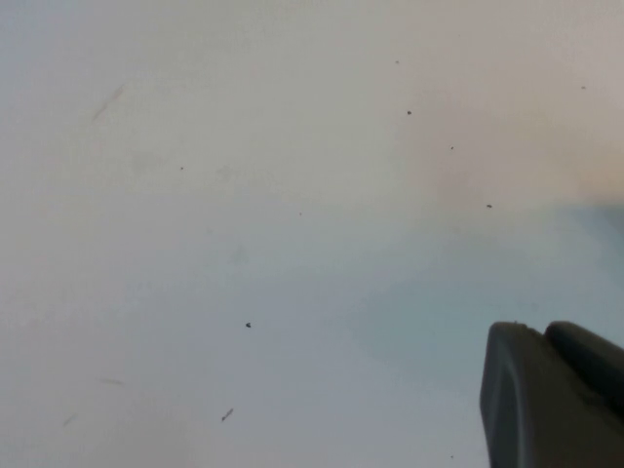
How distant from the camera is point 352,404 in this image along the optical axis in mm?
237

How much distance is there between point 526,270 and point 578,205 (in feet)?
0.17

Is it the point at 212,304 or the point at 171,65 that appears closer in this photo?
the point at 212,304

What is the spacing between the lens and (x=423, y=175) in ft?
1.05

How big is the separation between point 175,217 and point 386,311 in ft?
0.40

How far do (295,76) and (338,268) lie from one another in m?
0.17

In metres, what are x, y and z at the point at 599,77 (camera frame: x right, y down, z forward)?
(0.180, -0.102, 0.368)

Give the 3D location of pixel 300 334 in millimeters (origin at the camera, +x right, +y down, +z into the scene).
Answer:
(-3, 41, 256)

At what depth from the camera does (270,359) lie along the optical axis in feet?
0.82

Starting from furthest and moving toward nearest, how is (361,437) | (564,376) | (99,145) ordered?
(99,145) > (361,437) > (564,376)

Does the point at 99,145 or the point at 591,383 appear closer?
the point at 591,383

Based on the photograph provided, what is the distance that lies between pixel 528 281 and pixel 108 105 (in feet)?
0.91

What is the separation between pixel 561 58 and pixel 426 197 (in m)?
0.16

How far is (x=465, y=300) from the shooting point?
0.26m

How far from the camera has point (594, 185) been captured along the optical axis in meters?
0.30

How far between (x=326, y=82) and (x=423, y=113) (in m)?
0.07

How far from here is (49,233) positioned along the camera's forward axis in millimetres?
304

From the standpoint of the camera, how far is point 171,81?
1.308ft

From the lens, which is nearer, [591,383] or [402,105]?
[591,383]

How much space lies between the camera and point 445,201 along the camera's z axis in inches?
11.97

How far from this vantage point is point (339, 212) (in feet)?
0.99

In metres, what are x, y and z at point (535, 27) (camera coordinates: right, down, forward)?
(0.158, -0.149, 0.414)

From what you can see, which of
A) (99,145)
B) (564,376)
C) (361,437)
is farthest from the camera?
(99,145)
